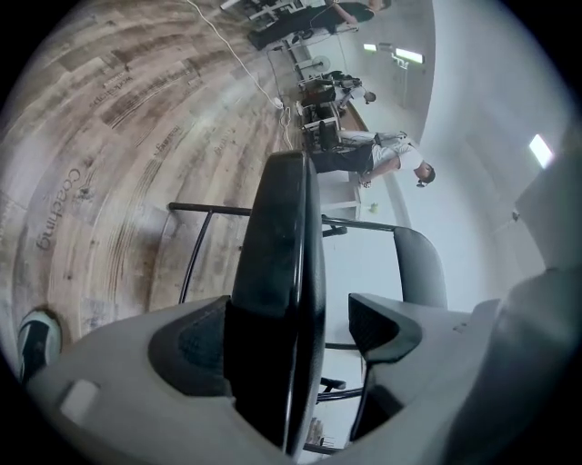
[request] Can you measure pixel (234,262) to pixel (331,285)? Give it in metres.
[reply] About 1.722 m, straight-line.
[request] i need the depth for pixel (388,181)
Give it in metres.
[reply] 2.133 m or so.
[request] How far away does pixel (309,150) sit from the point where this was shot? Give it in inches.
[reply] The depth is 104.4 in.
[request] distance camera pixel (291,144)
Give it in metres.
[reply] Depth: 1.683 m.
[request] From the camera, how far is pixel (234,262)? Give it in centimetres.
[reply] Somewhere near 63.8 cm.
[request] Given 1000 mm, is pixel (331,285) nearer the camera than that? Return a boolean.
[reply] False
